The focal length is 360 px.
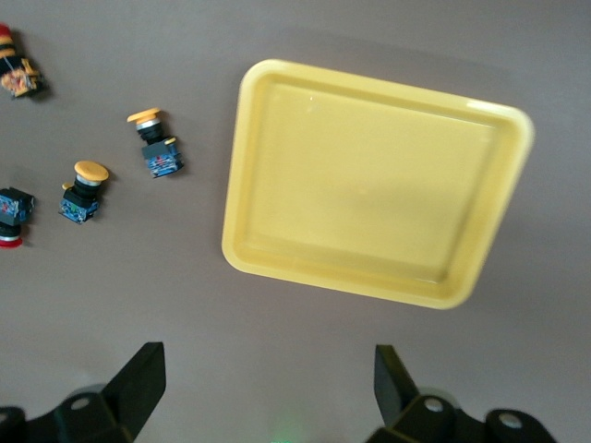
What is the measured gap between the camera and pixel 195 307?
0.53 meters

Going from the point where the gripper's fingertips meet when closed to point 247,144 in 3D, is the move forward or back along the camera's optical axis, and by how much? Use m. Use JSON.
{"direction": "forward", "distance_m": 0.255}

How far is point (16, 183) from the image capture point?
48.5 cm

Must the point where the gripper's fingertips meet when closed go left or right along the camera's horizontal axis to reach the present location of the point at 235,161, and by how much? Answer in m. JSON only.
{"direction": "left", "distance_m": 0.064}

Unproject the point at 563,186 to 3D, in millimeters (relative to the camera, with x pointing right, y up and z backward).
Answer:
(332, 45, -442)

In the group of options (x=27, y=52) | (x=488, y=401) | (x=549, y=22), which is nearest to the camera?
(x=549, y=22)

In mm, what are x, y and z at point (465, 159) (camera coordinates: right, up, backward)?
(207, 79, -438)

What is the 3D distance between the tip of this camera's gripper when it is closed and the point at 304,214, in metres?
0.32

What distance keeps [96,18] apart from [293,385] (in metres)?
0.57

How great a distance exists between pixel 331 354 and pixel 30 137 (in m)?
0.52

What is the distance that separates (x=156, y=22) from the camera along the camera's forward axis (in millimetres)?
408

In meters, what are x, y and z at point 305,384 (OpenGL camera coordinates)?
(0.012, -0.259, -0.571)

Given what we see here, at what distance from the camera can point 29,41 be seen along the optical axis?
0.42 m

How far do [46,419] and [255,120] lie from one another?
370 millimetres

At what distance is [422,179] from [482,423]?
37.8 centimetres

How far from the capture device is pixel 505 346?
0.52 metres

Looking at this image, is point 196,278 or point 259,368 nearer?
point 196,278

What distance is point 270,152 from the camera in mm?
448

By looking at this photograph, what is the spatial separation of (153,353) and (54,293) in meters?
0.52

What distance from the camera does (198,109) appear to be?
0.44 metres

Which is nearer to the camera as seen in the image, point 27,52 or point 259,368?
point 27,52

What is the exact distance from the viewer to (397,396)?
115 mm

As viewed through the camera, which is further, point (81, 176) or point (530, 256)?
point (530, 256)

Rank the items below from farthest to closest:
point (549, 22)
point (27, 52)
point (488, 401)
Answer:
point (488, 401), point (27, 52), point (549, 22)

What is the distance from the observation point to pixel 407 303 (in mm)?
509

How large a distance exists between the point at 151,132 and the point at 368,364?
0.45 m

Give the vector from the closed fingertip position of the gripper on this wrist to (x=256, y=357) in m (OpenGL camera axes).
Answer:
(-0.054, -0.152, -0.395)
